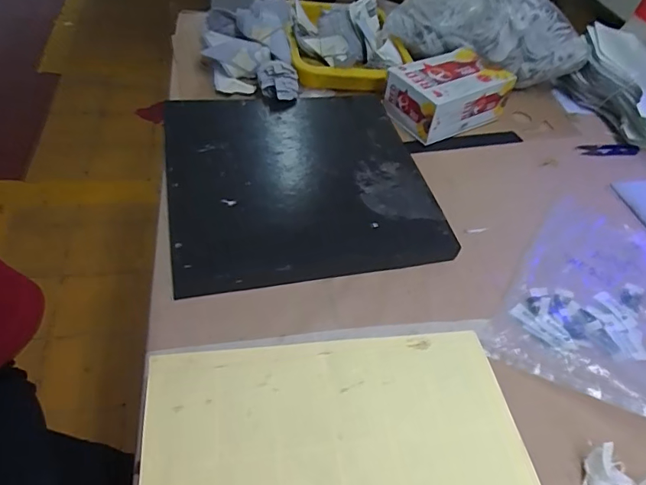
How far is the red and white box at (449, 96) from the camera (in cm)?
69.6
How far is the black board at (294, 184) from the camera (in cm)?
57.8
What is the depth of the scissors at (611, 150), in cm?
71.5
